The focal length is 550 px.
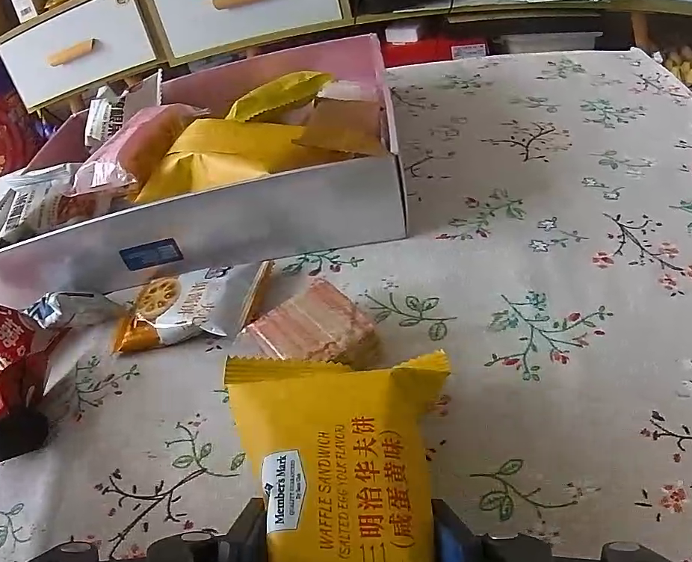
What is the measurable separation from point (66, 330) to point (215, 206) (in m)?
0.11

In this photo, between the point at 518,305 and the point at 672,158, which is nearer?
the point at 518,305

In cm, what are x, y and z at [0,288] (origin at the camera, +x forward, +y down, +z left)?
(27.7, -0.4, 19.9)

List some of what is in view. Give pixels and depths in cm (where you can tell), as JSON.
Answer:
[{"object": "table", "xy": [610, 315], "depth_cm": 20.9}, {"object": "orange biscuit pack", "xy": [191, 308], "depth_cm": 23.5}, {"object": "yellow waffle pack", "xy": [341, 450], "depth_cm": 12.2}, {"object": "clear wafer pack", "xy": [311, 323]}]

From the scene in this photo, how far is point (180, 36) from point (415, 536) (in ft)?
3.86

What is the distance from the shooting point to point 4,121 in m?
1.25

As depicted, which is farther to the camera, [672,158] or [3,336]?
[672,158]

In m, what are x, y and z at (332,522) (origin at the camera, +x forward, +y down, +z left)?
(0.107, 0.050, 0.003)

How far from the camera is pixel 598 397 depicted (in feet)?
0.59

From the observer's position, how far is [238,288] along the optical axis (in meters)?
0.24

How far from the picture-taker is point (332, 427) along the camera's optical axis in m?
0.13

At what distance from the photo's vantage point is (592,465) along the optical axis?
0.16 m

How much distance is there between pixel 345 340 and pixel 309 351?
0.043ft

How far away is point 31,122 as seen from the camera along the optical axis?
1.32 m

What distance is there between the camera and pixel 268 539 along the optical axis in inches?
4.16

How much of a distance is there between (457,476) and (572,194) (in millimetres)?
172

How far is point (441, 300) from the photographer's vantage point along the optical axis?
0.757 feet

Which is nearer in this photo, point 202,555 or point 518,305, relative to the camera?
point 202,555
